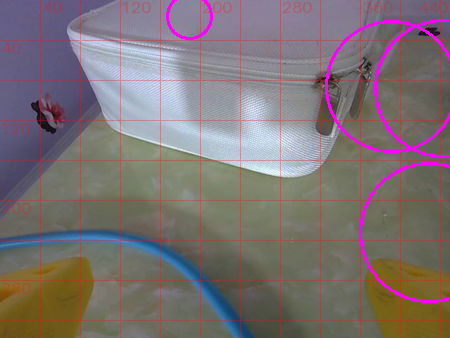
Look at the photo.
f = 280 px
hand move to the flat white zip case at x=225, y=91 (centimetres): left: 0.3 / up: 3.1 / forward: 10.4
